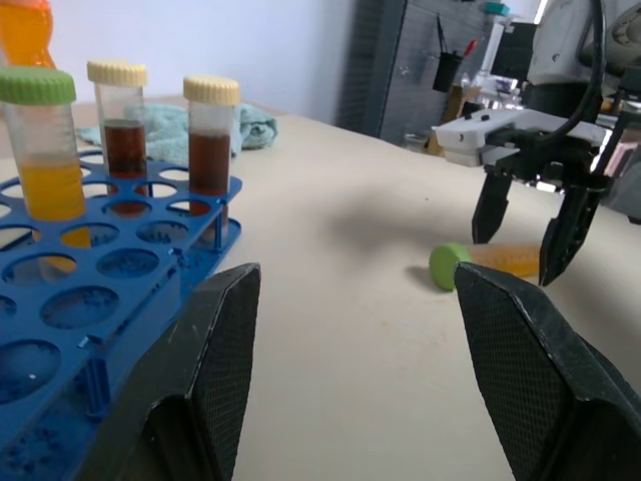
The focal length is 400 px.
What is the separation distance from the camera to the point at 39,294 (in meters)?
0.162

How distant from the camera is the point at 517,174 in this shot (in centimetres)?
26.7

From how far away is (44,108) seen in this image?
18.4 centimetres

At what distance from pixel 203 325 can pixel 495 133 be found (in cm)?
25.0

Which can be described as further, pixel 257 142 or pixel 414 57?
pixel 414 57

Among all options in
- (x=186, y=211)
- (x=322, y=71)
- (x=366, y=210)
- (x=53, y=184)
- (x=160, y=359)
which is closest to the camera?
(x=160, y=359)

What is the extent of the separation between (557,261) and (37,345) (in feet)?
0.961

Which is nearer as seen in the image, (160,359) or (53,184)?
(160,359)

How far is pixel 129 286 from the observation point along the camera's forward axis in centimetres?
17.6

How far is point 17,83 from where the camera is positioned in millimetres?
175

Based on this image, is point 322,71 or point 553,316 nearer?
point 553,316

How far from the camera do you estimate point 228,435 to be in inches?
2.81

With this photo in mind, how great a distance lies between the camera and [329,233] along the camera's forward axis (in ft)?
1.116

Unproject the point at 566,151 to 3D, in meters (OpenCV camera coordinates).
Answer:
(0.161, -0.059, 0.255)

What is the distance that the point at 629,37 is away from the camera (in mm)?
248

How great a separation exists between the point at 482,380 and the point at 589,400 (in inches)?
1.21

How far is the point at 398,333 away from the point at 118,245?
0.543ft

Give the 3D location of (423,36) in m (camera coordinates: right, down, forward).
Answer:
(0.297, -0.594, 1.129)

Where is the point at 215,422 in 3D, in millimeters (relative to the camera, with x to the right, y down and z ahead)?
(-18, 30, 66)

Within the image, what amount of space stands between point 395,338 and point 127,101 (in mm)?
225

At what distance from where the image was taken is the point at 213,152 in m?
0.255

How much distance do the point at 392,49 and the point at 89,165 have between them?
95.6cm

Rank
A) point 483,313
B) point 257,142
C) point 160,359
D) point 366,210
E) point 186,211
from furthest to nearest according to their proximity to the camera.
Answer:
point 257,142 > point 366,210 > point 186,211 > point 483,313 > point 160,359
